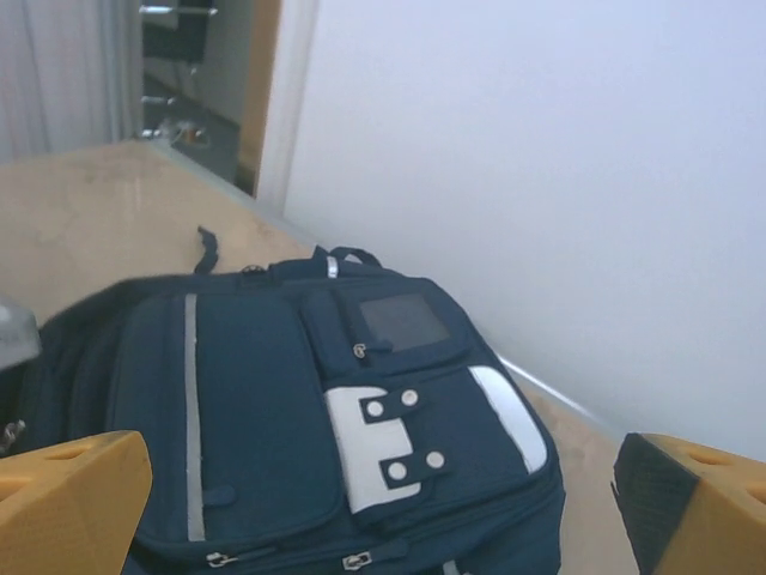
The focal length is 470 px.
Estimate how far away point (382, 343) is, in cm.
45.9
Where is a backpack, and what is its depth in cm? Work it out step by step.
Pixel: (333, 425)
Opposite edges: (16, 411), (533, 411)
Size in the image = 533 - 16 = 517 px
True size: about 40.6 cm
Distance from the camera = focal length * true size / size in the image = 470 * 40.6 / 517 = 36.9 cm
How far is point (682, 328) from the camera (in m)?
0.515
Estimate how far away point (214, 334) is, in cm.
40.6
